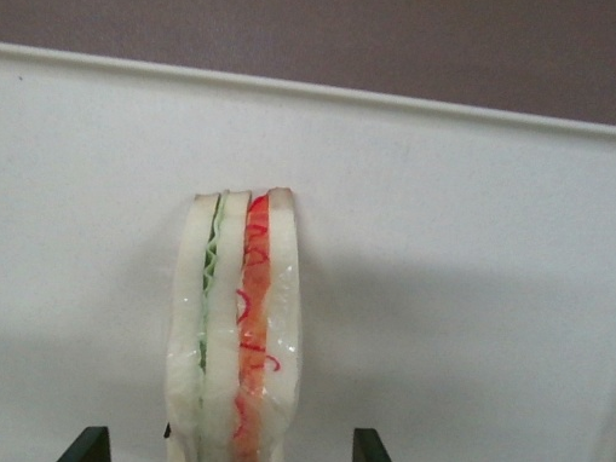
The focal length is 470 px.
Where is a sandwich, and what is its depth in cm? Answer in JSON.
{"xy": [236, 356], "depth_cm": 16.4}
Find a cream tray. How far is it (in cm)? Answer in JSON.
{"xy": [460, 295], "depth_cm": 23.2}
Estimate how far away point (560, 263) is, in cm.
22.7
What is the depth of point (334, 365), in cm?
24.1
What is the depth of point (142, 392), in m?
0.248
